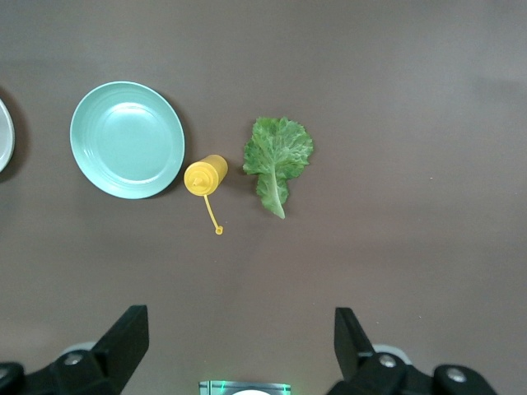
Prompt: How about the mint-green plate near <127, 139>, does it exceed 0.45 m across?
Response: No

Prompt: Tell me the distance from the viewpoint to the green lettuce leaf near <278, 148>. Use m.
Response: 0.55 m

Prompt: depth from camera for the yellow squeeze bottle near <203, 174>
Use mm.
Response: 426 mm

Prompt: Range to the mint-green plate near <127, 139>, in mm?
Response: 562 mm

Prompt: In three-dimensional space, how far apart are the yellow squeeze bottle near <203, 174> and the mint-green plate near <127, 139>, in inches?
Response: 9 in

